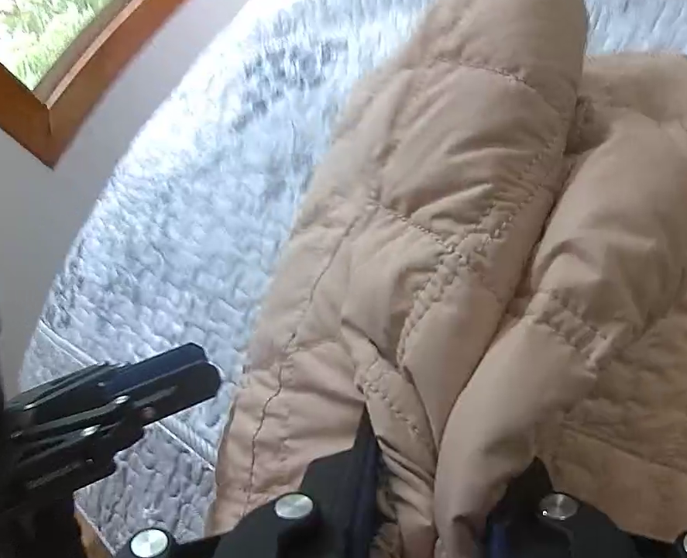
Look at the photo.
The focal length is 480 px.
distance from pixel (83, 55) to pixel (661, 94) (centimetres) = 174.9
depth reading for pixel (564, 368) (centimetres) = 8.1
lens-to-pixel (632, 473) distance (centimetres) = 17.6
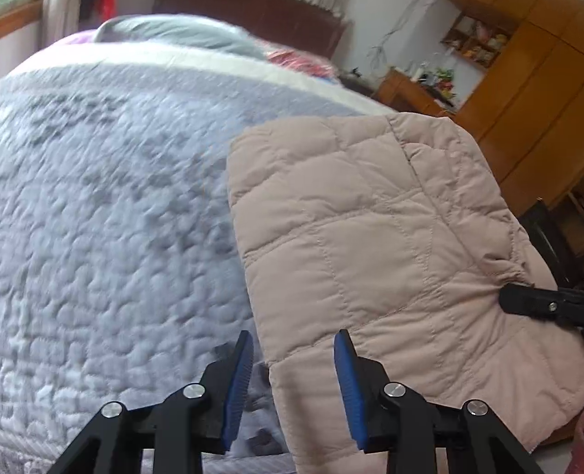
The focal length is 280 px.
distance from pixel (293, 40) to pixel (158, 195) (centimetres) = 270.8
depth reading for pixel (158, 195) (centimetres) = 25.3
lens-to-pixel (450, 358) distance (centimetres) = 13.8
